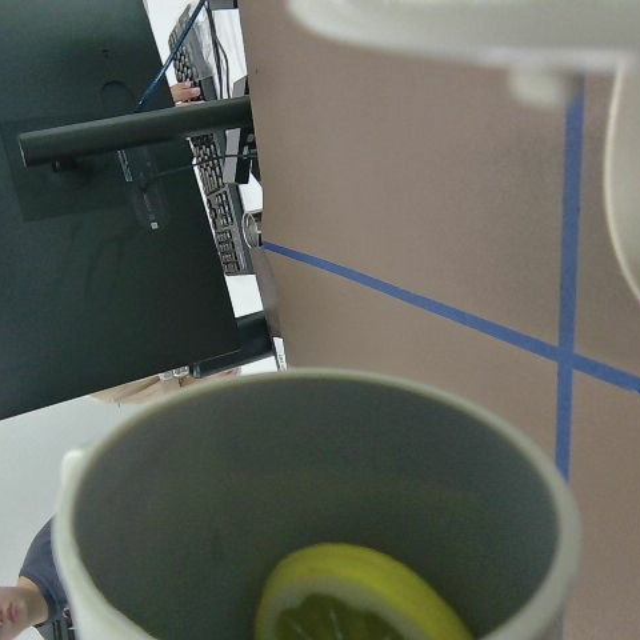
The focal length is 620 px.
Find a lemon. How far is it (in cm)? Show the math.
Location: (360, 600)
Edge pixels: (263, 592), (436, 592)
Size in pixels = 436 - 263 = 173 px
True size: about 4.1 cm
Depth = focal length * true size / size in pixels = 620 * 4.1 / 173 = 14.7 cm
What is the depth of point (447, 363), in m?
0.45
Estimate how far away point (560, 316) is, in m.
0.35
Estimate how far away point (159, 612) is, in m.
0.14
